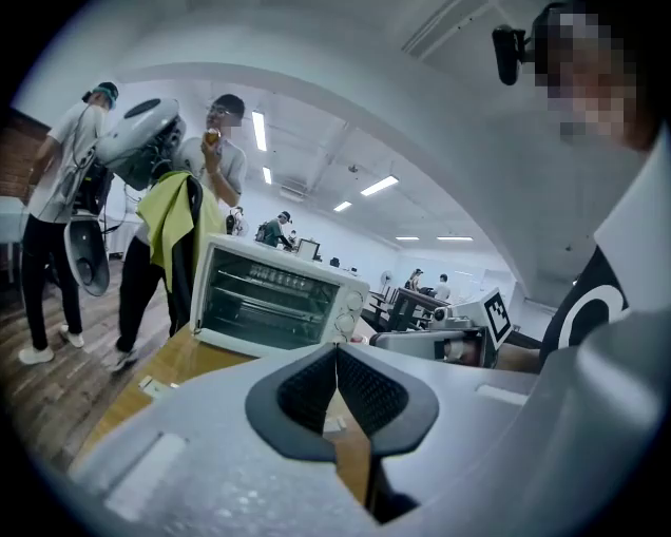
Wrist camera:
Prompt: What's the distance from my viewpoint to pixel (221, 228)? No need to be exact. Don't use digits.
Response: sixty-five centimetres

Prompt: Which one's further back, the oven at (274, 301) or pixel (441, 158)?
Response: pixel (441, 158)

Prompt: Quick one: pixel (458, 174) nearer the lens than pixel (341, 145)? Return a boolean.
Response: true

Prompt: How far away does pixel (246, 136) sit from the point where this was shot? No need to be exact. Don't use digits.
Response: two hundred seventy-eight centimetres

